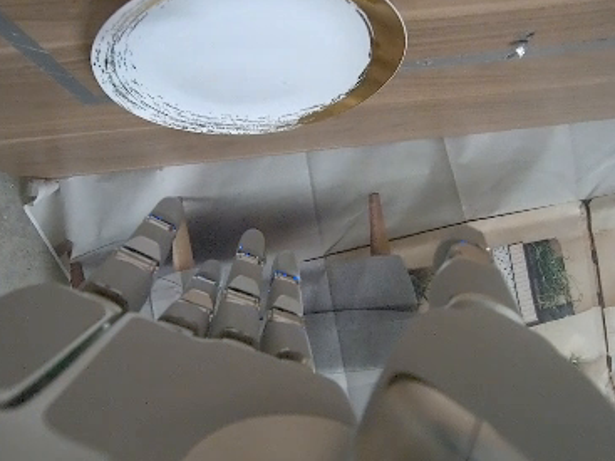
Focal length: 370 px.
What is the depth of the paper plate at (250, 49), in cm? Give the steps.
Actual size: about 24.3 cm
Edges: (93, 49), (404, 49)
Size in the image = 404 - 93 = 311 px
Depth = focal length * actual size / size in the image = 370 * 24.3 / 311 = 28.9 cm
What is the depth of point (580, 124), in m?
0.665
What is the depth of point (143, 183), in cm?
64.4
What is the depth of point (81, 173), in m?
0.614
